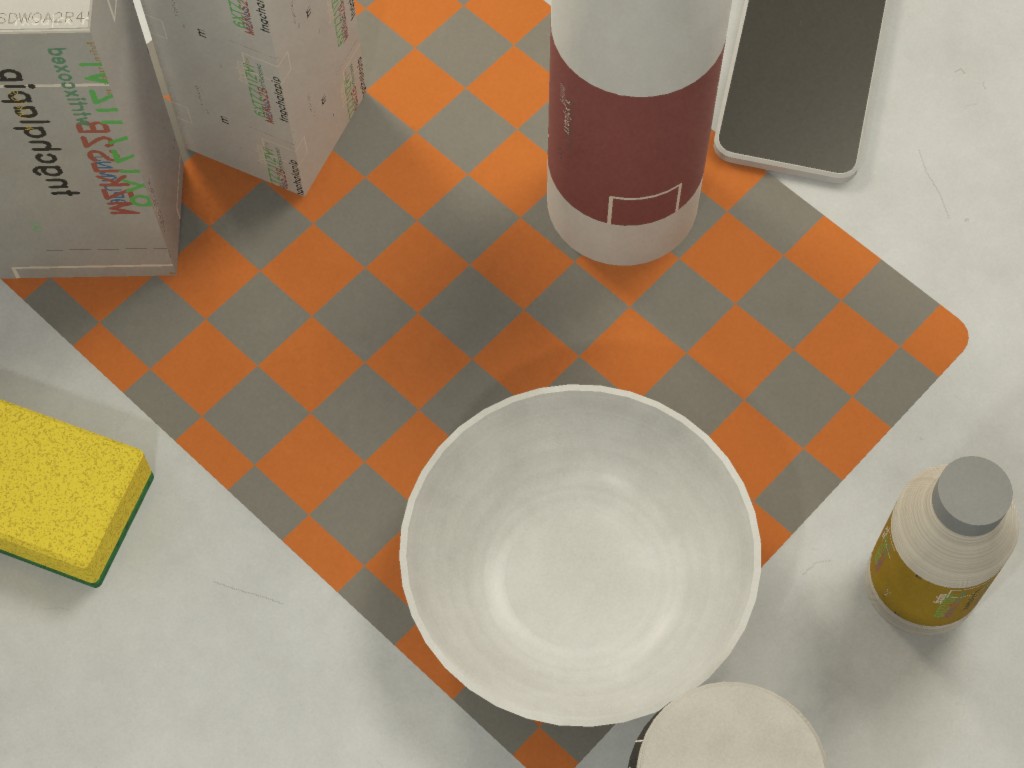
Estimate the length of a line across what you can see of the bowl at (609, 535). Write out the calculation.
Actual size ~ 15.7 cm
Opposite edges: (429, 646), (730, 462)
Size in the image = sqrt((730 - 429)**2 + (646 - 462)**2) = 353 px
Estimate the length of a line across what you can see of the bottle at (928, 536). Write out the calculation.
Actual size ~ 5.0 cm
Opposite edges: (889, 517), (998, 571)
Size in the image = sqrt((998 - 889)**2 + (571 - 517)**2) = 122 px
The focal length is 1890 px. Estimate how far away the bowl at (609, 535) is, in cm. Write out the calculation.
Depth = focal length * actual size / size in the image = 1890 * 15.7 / 353 = 84.1 cm
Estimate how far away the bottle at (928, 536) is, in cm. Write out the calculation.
Depth = focal length * actual size / size in the image = 1890 * 5.0 / 122 = 77.5 cm
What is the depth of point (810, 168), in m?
0.950
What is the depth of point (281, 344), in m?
0.919
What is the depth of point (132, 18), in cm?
83.4
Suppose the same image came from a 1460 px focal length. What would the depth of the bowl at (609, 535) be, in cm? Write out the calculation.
Depth = focal length * actual size / size in the image = 1460 * 15.7 / 353 = 64.9 cm
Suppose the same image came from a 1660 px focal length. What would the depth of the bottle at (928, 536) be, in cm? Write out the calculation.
Depth = focal length * actual size / size in the image = 1660 * 5.0 / 122 = 68.0 cm
